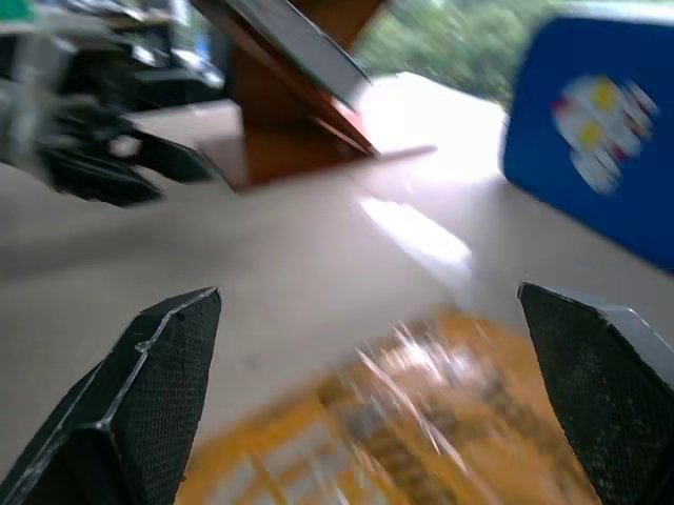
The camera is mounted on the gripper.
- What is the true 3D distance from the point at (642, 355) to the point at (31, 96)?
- 13.4 in
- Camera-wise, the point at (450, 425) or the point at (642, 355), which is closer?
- the point at (642, 355)
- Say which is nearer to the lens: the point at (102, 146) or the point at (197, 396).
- the point at (197, 396)
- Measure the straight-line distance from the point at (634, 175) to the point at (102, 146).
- 16.4 in
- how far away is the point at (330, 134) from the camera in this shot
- 22.3 in
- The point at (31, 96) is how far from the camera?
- 10.5 in
